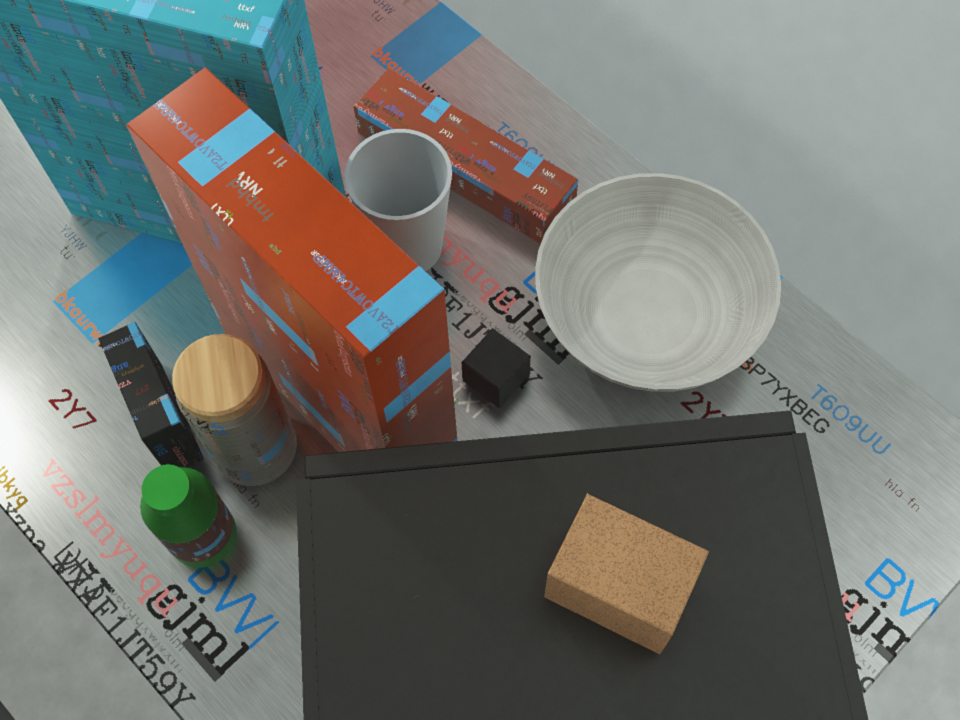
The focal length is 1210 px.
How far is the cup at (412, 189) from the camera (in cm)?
87.0
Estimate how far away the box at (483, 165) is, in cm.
99.7
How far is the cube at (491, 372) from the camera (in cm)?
88.2
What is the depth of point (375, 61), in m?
1.02
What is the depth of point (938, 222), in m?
1.21
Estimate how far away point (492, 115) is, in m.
1.00
